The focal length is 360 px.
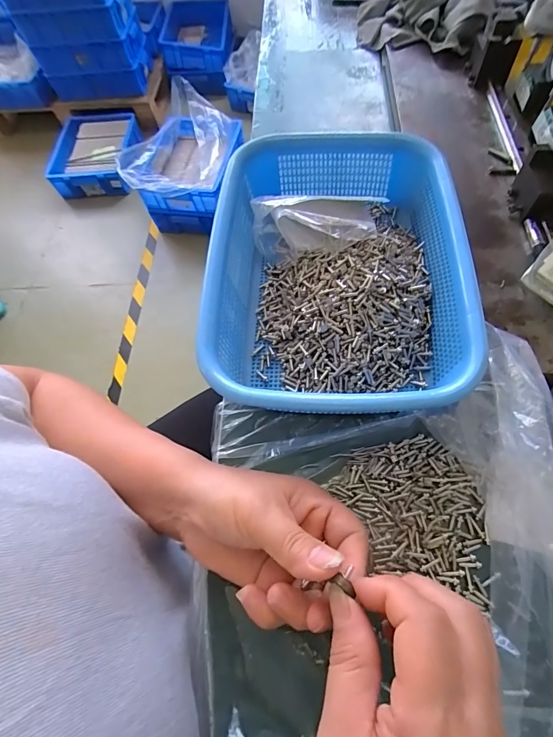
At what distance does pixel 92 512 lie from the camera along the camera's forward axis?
0.23 meters

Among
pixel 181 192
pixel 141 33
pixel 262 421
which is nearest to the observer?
pixel 262 421

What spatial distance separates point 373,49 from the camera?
54.8 centimetres

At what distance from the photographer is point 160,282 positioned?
1.46m

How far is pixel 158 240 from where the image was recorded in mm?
1514

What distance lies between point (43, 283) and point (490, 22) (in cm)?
158.6

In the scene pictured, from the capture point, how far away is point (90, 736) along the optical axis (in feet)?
0.52

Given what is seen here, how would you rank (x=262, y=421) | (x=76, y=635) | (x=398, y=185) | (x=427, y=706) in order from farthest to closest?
(x=398, y=185) > (x=262, y=421) > (x=76, y=635) > (x=427, y=706)

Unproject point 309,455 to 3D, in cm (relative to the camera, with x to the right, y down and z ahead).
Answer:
(2.8, 6.9, 28.5)

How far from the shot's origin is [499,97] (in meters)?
0.44

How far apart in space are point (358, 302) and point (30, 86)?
2292 millimetres

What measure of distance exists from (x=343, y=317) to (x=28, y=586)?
0.839 ft

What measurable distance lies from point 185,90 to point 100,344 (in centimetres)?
99.8

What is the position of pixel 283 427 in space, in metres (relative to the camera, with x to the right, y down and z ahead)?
(0.008, 0.049, 0.306)

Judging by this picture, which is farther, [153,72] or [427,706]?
[153,72]

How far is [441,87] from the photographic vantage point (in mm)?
467

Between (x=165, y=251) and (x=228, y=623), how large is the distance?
1469 mm

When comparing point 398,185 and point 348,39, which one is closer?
point 398,185

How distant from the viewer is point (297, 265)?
1.164ft

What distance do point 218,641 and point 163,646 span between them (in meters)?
0.05

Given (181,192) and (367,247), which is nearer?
(367,247)

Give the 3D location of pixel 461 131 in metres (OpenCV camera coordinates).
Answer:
(0.228, -0.289, 0.426)

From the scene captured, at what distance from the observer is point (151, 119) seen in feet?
5.87
